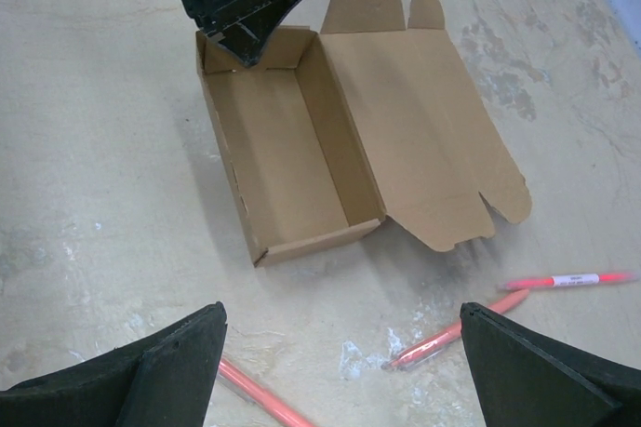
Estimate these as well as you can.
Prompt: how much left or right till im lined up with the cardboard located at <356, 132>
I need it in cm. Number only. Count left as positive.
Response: -0.9

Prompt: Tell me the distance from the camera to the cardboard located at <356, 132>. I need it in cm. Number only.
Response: 32.9

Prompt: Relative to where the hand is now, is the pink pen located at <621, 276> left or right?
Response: right

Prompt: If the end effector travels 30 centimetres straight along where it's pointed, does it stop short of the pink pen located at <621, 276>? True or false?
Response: false

